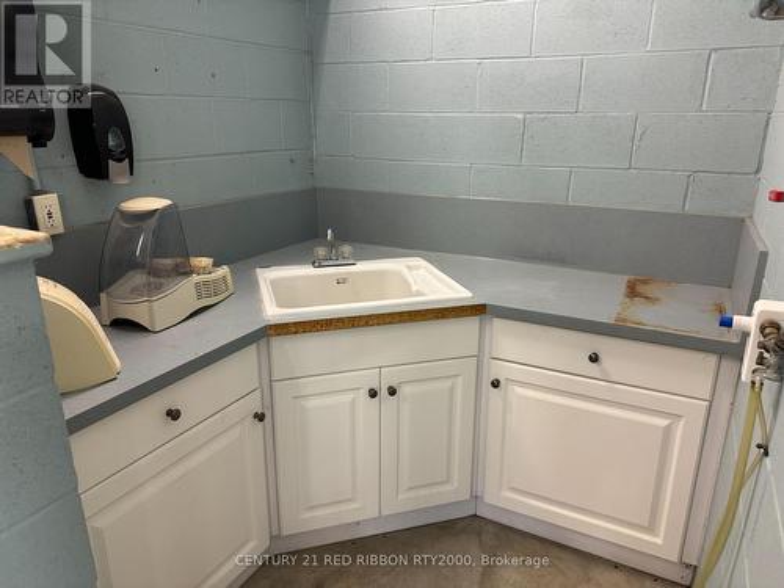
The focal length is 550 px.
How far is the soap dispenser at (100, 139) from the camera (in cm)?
149.7
